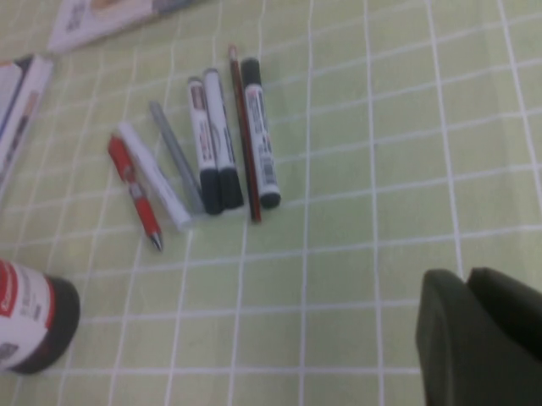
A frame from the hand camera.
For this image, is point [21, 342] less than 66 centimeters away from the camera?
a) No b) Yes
b)

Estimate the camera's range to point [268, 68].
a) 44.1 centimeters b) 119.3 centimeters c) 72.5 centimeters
a)

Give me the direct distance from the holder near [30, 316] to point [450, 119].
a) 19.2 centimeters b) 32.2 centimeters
b)

